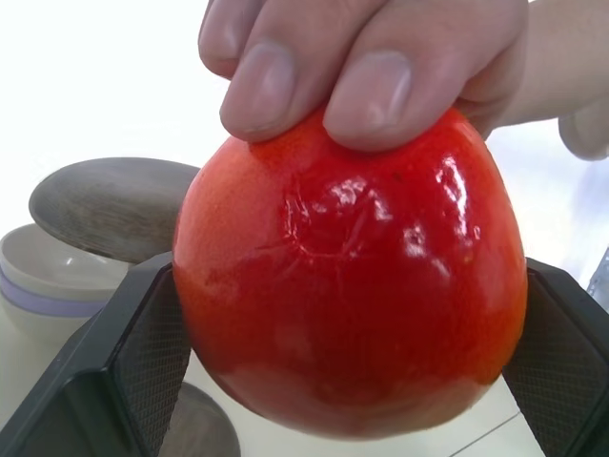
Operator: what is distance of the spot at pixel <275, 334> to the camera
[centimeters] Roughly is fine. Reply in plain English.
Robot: The spot at pixel <275, 334> has a depth from the camera of 6 cm.
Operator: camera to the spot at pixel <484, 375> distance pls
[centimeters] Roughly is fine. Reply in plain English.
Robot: The depth of the spot at pixel <484, 375> is 7 cm.
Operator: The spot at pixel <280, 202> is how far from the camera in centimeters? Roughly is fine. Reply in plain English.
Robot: The z-distance from the camera to the spot at pixel <280, 202> is 6 cm.
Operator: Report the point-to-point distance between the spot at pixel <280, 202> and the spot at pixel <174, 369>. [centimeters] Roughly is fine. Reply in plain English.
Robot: The vector from the spot at pixel <280, 202> to the spot at pixel <174, 369> has a length of 4 cm.
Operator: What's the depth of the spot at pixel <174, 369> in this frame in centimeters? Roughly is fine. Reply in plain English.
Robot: Looking through the camera, the spot at pixel <174, 369> is about 8 cm away.
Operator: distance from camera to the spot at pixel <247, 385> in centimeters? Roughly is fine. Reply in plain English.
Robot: The spot at pixel <247, 385> appears at a camera distance of 7 cm.
